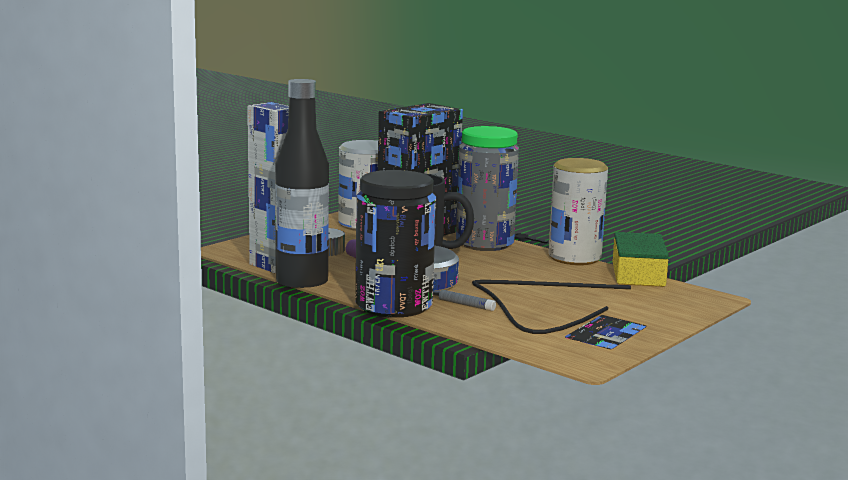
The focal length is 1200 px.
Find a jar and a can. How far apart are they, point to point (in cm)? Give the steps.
Jar: pixel (488, 186), depth ≈ 148.9 cm
Can: pixel (577, 211), depth ≈ 144.8 cm
Gap across the image ≈ 11.0 cm
Depth gap = 148.9 - 144.8 = 4.1 cm
Total distance = sqrt(gap across the image^2 + depth gap^2) = sqrt(11.0^2 + 4.1^2) = 11.7 cm
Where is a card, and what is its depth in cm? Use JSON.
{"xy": [606, 332], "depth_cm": 124.8}
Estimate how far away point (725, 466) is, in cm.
302.4
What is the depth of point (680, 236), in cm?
162.0
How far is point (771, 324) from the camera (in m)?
4.038
